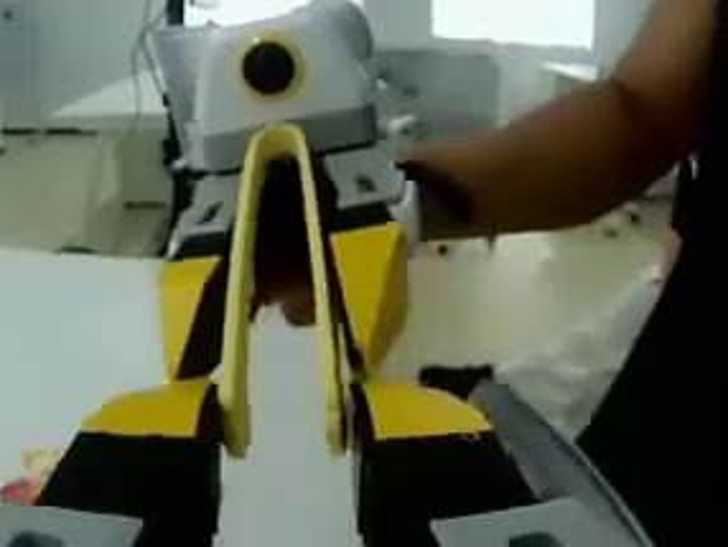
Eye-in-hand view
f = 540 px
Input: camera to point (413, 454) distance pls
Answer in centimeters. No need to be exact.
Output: 9 cm.
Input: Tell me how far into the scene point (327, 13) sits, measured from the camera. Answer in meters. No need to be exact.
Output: 0.21 m.
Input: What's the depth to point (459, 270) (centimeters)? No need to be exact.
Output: 257 cm.
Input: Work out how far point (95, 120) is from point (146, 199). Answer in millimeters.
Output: 1027 mm.
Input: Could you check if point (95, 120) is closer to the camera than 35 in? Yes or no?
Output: No.
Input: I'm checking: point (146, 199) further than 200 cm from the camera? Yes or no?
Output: Yes.
